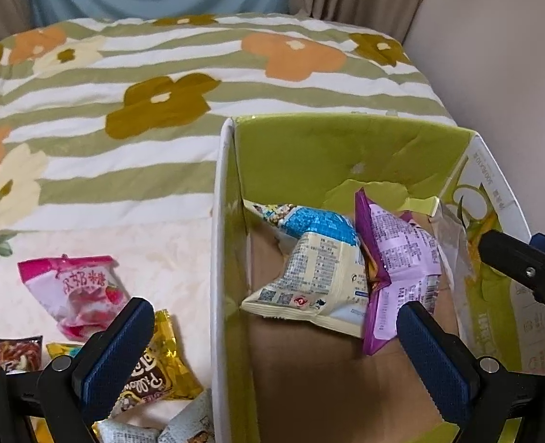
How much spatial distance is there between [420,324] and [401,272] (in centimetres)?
13.0

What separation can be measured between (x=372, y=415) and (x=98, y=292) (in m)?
0.285

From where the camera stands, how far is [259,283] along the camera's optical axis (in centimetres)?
28.5

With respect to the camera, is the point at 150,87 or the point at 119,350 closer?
the point at 119,350

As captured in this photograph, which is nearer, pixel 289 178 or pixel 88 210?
pixel 289 178

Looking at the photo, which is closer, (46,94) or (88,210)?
(88,210)

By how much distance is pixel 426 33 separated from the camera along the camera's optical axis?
0.914 meters

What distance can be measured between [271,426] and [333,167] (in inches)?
9.93

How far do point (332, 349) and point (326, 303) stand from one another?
0.073 m

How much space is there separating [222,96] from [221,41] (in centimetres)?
24.8

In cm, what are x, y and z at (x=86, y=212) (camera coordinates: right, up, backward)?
(-37.5, 1.8, -50.9)

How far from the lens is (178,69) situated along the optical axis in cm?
70.9

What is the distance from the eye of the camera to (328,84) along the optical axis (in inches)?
29.54

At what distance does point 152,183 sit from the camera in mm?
545

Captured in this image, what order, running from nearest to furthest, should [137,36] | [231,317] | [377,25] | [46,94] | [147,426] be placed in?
[231,317]
[147,426]
[46,94]
[137,36]
[377,25]

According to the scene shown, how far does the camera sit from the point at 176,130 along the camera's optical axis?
0.609m

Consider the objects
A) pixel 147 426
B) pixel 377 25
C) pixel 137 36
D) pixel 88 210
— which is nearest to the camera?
pixel 147 426

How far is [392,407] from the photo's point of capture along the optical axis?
22.9cm

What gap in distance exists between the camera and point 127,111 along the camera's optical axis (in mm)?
637

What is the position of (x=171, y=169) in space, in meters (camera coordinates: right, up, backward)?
(-0.202, 0.104, -0.560)

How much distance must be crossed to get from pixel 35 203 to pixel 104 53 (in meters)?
0.553

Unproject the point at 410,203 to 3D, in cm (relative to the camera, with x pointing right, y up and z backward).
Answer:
(16.7, 2.2, -33.0)

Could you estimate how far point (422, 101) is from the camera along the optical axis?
0.758 meters
